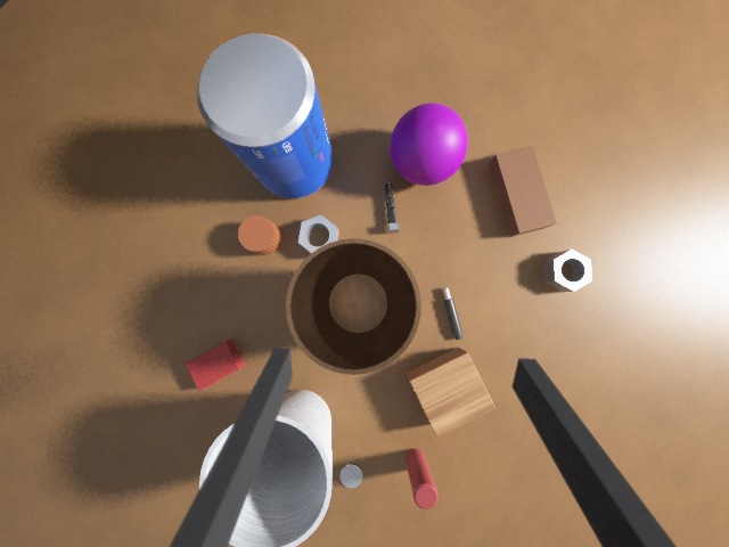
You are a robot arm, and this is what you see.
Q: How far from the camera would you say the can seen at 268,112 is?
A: The can seen at 268,112 sits about 19.2 centimeters away.
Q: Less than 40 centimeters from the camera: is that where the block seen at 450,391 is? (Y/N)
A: Y
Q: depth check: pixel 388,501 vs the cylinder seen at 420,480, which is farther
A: My answer is pixel 388,501.
